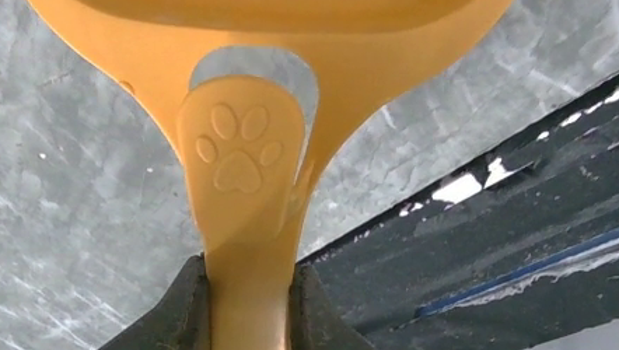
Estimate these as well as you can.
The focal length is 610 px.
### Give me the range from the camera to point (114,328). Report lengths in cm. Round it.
I'd estimate 36 centimeters.

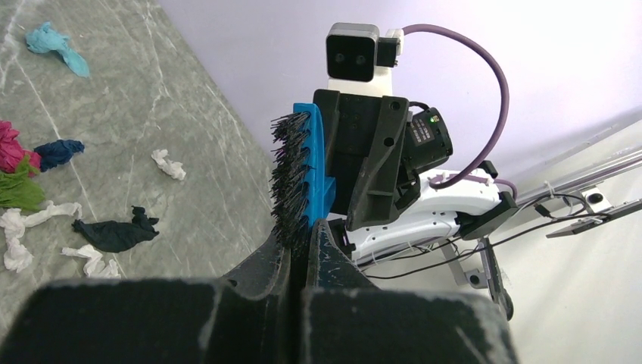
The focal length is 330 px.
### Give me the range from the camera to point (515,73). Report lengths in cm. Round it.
I'd estimate 73 centimeters.

